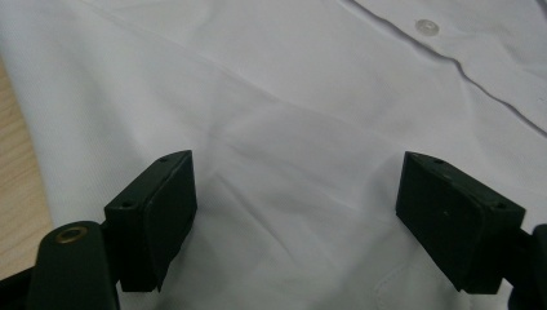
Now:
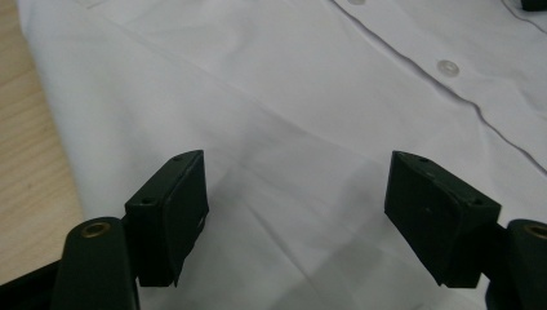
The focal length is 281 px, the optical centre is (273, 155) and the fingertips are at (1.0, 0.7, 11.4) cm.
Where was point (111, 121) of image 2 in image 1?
[80, 102]
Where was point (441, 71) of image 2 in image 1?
[420, 30]
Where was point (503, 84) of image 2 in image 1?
[485, 39]
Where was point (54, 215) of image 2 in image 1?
[19, 197]
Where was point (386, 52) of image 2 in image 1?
[361, 15]
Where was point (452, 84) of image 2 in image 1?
[431, 42]
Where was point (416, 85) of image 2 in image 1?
[393, 46]
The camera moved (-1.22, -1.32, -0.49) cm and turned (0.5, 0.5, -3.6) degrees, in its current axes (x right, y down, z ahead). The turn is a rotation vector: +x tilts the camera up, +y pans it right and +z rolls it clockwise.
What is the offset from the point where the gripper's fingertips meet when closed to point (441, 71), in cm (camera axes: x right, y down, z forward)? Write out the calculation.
Same point in image 1: (420, 30)
Lens distortion: small
Corrected for the turn = (420, 30) rotated by (-0.5, -0.5, 3.6) degrees = (424, 43)
Shift in y = 43 - 71 = -28 px
Pixels from centre = 43 - 155 = -112 px
Depth = (focal length * move down - pixels from centre * move ahead) / shift = (281 * (-1.32) - (-112) * (-0.49)) / (-28) = (-370.92 - 54.88) / (-28) = -425.8 / (-28) = 15.2 cm
Right of the camera = (x - centre x) * depth / focal length = (441 - 273) * 15.2 / 281 = 9.1 cm
Down from the camera = (y - centre y) * depth / focal length = (71 - 155) * 15.2 / 281 = -4.5 cm
From the fingertips = (right, down, depth) - fingertips = (9.1, -4.5, 15.2) - (1.0, 0.7, 11.4) = (8.1, -5.2, 3.8) cm
Between the fingers? no
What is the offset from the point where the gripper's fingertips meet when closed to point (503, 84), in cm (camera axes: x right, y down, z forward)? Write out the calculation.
Same point in image 1: (485, 39)
Lens distortion: small
Corrected for the turn = (485, 39) rotated by (-0.5, -0.5, 3.6) degrees = (487, 56)
Shift in y = 56 - 84 = -28 px
Pixels from centre = 56 - 155 = -99 px
Depth = (focal length * move down - pixels from centre * move ahead) / shift = (281 * (-1.32) - (-99) * (-0.49)) / (-28) = (-370.92 - 48.51) / (-28) = -419.43 / (-28) = 15.0 cm
Right of the camera = (x - centre x) * depth / focal length = (503 - 273) * 15.0 / 281 = 12.3 cm
Down from the camera = (y - centre y) * depth / focal length = (84 - 155) * 15.0 / 281 = -3.8 cm
From the fingertips = (right, down, depth) - fingertips = (12.3, -3.8, 15.0) - (1.0, 0.7, 11.4) = (11.3, -4.5, 3.6) cm
Between the fingers? no
